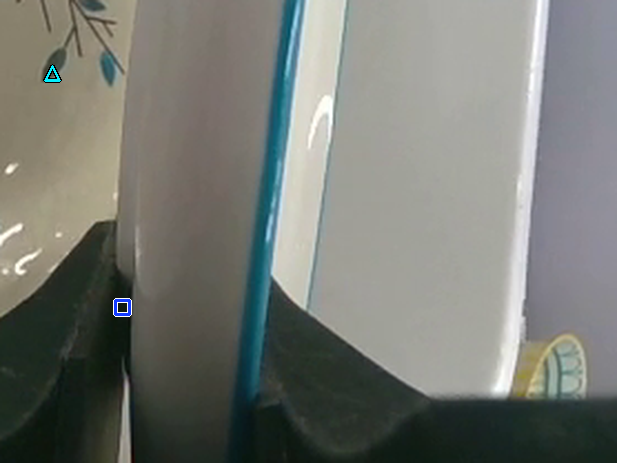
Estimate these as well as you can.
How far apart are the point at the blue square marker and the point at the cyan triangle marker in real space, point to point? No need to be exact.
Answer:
190 millimetres
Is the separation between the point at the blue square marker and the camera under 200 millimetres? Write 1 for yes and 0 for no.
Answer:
1
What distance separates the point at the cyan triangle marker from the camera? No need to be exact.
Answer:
283 millimetres
